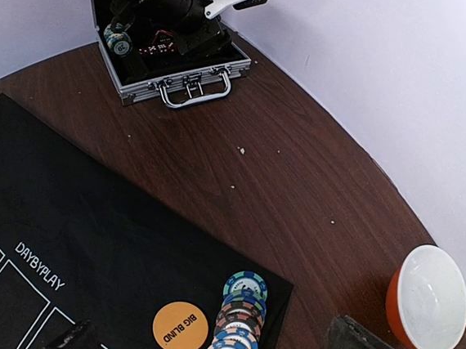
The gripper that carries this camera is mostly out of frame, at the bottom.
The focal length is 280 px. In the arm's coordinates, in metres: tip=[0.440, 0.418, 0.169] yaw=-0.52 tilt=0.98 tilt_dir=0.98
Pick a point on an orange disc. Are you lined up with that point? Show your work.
Orange disc: pixel (180, 326)
Where the gripper would land if lowered vertically: (195, 344)
Error right in the image: about -0.014 m
Error up in the image: about 0.016 m
Image right, in the arm's axes = (cos(yaw), sin(yaw)) = (cos(-0.52), sin(-0.52)) = (0.868, -0.497)
Image up, in the arm's axes = (-sin(yaw), cos(yaw)) = (0.497, 0.868)
Move = error right * image right + error up * image up = -0.014 * (0.868, -0.497) + 0.016 * (0.497, 0.868) = (-0.004, 0.021) m
New position = tip + move = (0.440, 0.418) + (-0.004, 0.021) = (0.436, 0.439) m
Distance to move = sqrt((-0.004)^2 + 0.021^2) = 0.021 m
Lined up (within 0.02 m)? 0.021 >= 0.02, so no
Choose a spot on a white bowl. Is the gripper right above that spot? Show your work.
White bowl: pixel (427, 299)
Where the gripper would land if lowered vertically: (195, 344)
Error right in the image: about 0.259 m
Error up in the image: about 0.014 m
Image right, in the arm's axes = (cos(yaw), sin(yaw)) = (cos(-0.52), sin(-0.52)) = (0.868, -0.497)
Image up, in the arm's axes = (-sin(yaw), cos(yaw)) = (0.497, 0.868)
Move = error right * image right + error up * image up = 0.259 * (0.868, -0.497) + 0.014 * (0.497, 0.868) = (0.232, -0.117) m
New position = tip + move = (0.440, 0.418) + (0.232, -0.117) = (0.672, 0.301) m
Distance to move = sqrt(0.232^2 + (-0.117)^2) = 0.260 m
Lined up (within 0.02 m)? 0.260 >= 0.02, so no
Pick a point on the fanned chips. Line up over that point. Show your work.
Fanned chips: pixel (239, 310)
Where the gripper would land if lowered vertically: (195, 344)
Error right in the image: about 0.036 m
Error up in the image: about 0.029 m
Image right, in the arm's axes = (cos(yaw), sin(yaw)) = (cos(-0.52), sin(-0.52)) = (0.868, -0.497)
Image up, in the arm's axes = (-sin(yaw), cos(yaw)) = (0.497, 0.868)
Move = error right * image right + error up * image up = 0.036 * (0.868, -0.497) + 0.029 * (0.497, 0.868) = (0.046, 0.007) m
New position = tip + move = (0.440, 0.418) + (0.046, 0.007) = (0.486, 0.425) m
Distance to move = sqrt(0.046^2 + 0.007^2) = 0.047 m
Lined up before the move (within 0.02 m)? 0.047 >= 0.02, so no
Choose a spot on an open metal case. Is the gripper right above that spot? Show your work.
Open metal case: pixel (181, 74)
Where the gripper would land if lowered vertically: (195, 344)
Error right in the image: about -0.026 m
Error up in the image: about 0.327 m
Image right, in the arm's axes = (cos(yaw), sin(yaw)) = (cos(-0.52), sin(-0.52)) = (0.868, -0.497)
Image up, in the arm's axes = (-sin(yaw), cos(yaw)) = (0.497, 0.868)
Move = error right * image right + error up * image up = -0.026 * (0.868, -0.497) + 0.327 * (0.497, 0.868) = (0.140, 0.297) m
New position = tip + move = (0.440, 0.418) + (0.140, 0.297) = (0.580, 0.715) m
Distance to move = sqrt(0.140^2 + 0.297^2) = 0.328 m
Lined up (within 0.02 m)? 0.328 >= 0.02, so no
